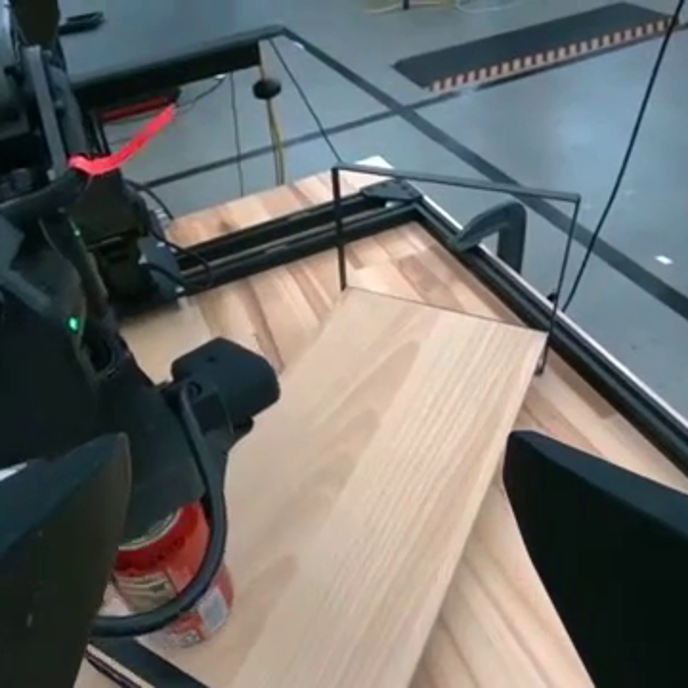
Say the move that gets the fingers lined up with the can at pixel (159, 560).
2.6 inches left and 6.3 inches down.
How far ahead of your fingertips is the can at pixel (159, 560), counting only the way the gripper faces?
About 6.6 inches.
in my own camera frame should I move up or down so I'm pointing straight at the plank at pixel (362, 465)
Down.
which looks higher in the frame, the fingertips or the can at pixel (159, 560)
The fingertips.
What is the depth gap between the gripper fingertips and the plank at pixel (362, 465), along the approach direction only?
About 12.6 inches.
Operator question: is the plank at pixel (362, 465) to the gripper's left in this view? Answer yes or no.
No.
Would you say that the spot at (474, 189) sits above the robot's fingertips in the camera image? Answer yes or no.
Yes.
